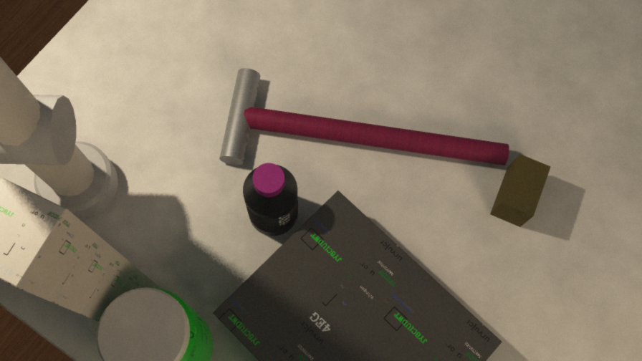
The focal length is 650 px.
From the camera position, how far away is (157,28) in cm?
79.3

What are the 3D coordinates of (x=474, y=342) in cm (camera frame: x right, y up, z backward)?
(14.8, -15.6, -62.7)

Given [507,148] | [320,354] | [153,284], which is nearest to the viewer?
[320,354]

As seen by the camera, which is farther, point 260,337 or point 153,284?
point 153,284

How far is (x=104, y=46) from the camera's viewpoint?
78.2 centimetres

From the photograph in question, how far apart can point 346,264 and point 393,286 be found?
0.169 ft

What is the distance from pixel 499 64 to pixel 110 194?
0.479 metres

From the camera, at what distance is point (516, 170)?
697 mm

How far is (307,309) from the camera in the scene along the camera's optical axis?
633mm

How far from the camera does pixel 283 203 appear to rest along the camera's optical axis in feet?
2.071

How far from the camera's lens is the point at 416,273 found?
647 mm

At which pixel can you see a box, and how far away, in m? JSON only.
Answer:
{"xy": [350, 299], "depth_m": 0.637}

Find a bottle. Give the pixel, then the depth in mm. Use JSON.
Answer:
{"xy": [271, 199], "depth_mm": 623}

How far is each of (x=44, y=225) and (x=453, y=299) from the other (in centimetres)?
39.1

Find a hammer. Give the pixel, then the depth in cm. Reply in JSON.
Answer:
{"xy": [340, 131], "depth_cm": 72.8}

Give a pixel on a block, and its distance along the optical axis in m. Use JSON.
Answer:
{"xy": [520, 190], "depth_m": 0.689}

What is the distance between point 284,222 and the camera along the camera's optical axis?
67.3 cm

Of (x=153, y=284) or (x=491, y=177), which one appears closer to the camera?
(x=153, y=284)

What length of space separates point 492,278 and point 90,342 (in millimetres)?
428

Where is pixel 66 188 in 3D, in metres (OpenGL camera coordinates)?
(-0.259, -0.008, -0.660)

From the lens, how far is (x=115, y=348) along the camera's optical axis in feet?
1.734
